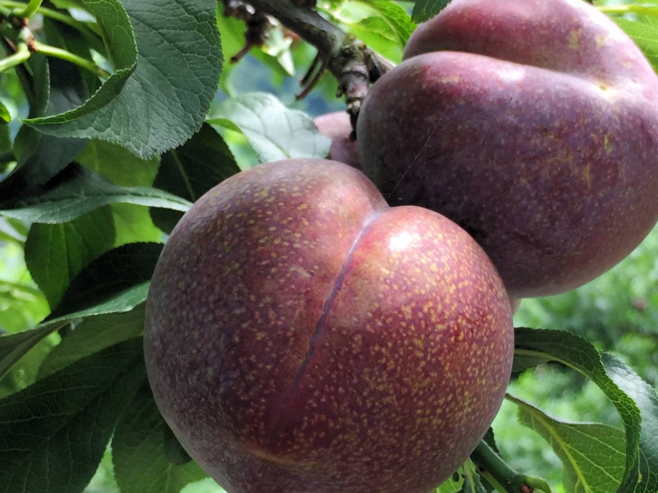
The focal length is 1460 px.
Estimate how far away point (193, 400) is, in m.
0.222
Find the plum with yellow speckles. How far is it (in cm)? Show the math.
Position in the image: (323, 341)
Edges: (170, 242), (477, 440)
Size in the image = √((477 - 170)² + (440 - 242)²) = 365 px
Real size ≈ 5.5 cm
Distance from the camera = focal length · real size / size in the image = 1460 · 5.5 / 365 = 22.0 cm
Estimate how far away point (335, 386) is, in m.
0.215
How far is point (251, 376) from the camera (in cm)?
21.6
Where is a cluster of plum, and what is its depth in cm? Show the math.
Position in the image: (405, 255)
Edges: (204, 465), (625, 35)
Size in the image = √((625 - 204)² + (465 - 35)²) = 602 px
Real size ≈ 9.4 cm
Distance from the camera = focal length · real size / size in the image = 1460 · 9.4 / 602 = 22.8 cm
